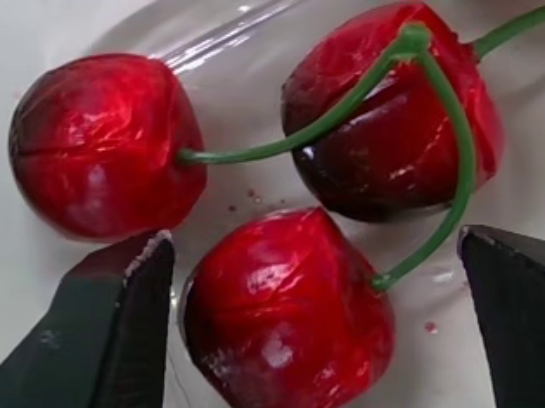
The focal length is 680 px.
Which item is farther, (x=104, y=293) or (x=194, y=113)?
(x=194, y=113)

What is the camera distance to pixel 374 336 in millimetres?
100

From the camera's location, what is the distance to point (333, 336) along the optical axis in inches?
3.75

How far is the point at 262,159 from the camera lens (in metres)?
0.118

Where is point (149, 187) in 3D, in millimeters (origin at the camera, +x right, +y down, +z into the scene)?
(-19, -3, 105)

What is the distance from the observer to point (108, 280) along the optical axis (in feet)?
0.294

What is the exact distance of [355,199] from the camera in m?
0.098

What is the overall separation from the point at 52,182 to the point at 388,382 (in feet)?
0.209

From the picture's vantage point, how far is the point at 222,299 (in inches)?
3.81

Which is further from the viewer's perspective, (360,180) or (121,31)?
(121,31)

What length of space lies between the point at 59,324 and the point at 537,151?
77mm

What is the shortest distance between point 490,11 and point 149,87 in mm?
56

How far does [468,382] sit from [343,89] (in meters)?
0.053

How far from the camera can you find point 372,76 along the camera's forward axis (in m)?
0.092

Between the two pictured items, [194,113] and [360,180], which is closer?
[360,180]

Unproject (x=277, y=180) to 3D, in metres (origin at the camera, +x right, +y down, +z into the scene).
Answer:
(0.001, -0.004, 0.119)

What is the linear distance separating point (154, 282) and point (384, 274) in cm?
3.7

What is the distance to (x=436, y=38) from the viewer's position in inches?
3.74

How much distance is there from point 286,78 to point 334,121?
2.6 cm

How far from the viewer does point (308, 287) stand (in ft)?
0.311

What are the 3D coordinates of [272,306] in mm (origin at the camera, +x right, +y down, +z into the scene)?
(0, 14, 94)
